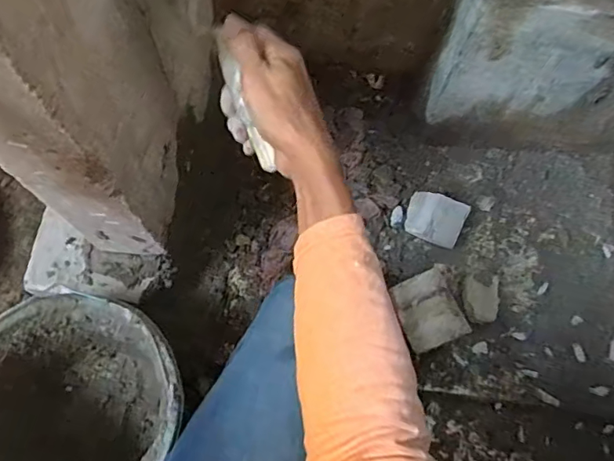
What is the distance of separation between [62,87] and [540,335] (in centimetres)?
72.0

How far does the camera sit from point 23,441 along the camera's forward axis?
2.358ft

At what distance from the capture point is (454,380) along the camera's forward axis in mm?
757

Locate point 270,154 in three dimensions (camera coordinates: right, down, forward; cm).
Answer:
(-3.3, -7.0, 46.6)

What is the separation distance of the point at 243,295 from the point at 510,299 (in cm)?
41.6

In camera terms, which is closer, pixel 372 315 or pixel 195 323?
pixel 372 315

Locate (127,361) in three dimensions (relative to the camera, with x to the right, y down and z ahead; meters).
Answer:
(-0.269, 0.196, 0.763)

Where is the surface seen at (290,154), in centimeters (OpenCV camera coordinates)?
(-1.4, -6.3, 41.8)

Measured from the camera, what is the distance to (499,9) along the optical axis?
60.9 centimetres

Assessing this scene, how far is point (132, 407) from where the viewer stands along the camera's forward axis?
28.94 inches

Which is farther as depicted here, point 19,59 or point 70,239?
point 70,239

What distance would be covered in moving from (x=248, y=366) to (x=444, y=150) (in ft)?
1.786

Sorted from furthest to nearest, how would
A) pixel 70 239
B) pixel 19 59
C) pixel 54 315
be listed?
pixel 70 239
pixel 54 315
pixel 19 59

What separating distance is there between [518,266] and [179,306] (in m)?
0.545

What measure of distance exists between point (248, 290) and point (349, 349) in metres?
0.439

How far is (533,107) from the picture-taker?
775mm

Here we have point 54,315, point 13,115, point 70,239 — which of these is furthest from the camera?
point 70,239

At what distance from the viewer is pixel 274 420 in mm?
484

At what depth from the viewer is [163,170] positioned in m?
0.665

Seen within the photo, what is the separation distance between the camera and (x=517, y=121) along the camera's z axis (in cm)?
85.9

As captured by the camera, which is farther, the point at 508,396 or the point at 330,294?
the point at 508,396

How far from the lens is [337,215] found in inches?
16.03

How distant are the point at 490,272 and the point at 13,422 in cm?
73.8
